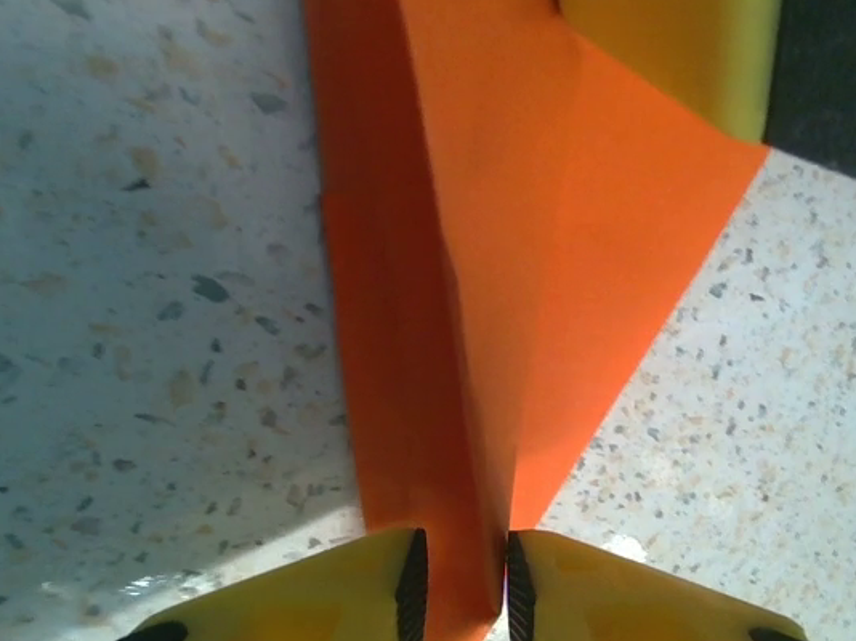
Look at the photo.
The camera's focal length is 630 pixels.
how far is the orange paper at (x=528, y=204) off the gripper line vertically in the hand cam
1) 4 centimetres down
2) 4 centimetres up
2)
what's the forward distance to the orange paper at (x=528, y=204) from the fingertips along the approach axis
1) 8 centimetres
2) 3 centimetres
2)
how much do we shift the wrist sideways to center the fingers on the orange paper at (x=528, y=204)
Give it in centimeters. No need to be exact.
1 centimetre to the right
